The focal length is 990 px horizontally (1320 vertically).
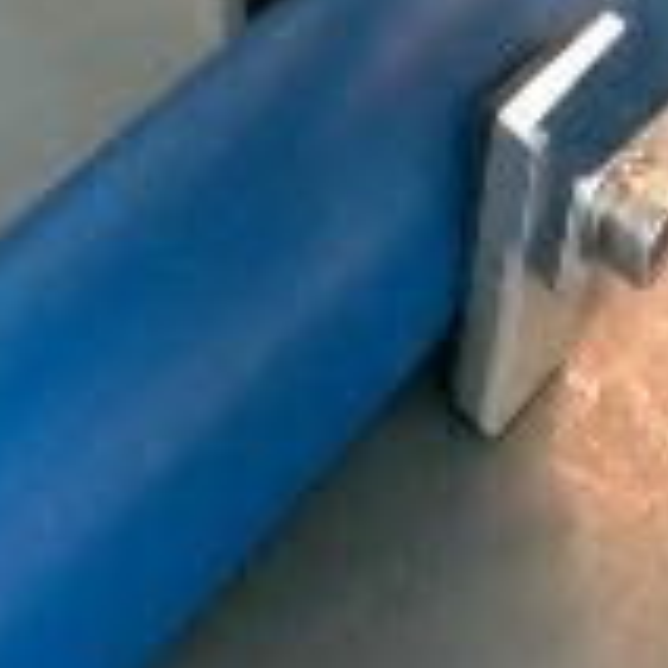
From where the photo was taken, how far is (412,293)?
0.436ft

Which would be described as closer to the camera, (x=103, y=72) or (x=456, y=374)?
(x=456, y=374)

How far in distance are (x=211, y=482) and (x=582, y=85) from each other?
0.191 ft

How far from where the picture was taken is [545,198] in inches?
4.85

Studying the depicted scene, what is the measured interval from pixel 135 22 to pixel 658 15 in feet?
0.325

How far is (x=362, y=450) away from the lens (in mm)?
138

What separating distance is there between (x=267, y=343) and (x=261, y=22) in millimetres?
39

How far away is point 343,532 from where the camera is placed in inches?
5.18

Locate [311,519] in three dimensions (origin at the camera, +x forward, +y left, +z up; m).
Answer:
(0.133, 0.003, -0.019)

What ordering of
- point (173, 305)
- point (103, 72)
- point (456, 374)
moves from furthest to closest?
1. point (103, 72)
2. point (456, 374)
3. point (173, 305)

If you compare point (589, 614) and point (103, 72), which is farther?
point (103, 72)

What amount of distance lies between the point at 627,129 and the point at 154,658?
3.11 inches

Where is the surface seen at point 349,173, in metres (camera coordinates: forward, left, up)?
(0.126, -0.002, 0.015)

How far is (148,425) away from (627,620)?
6.3 cm

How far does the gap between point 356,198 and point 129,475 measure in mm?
39

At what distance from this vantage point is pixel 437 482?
5.33 inches

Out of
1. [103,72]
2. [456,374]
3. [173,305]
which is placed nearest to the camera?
[173,305]

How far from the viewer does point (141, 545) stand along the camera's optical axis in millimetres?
111

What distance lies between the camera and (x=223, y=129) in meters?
0.124

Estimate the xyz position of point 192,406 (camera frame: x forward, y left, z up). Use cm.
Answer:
(11.4, 1.6, -0.6)

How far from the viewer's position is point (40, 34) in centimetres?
18.4

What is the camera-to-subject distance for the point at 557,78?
12.3 centimetres
